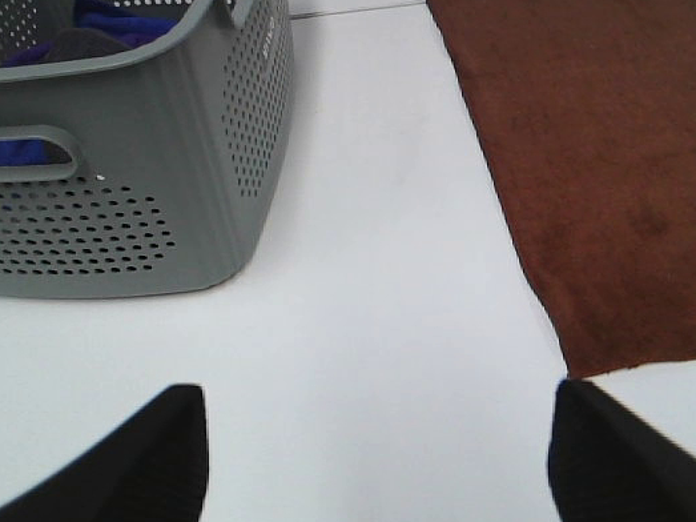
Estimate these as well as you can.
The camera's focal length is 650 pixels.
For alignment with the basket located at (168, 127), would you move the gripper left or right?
Left.
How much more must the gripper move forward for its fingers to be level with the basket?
23.1cm.
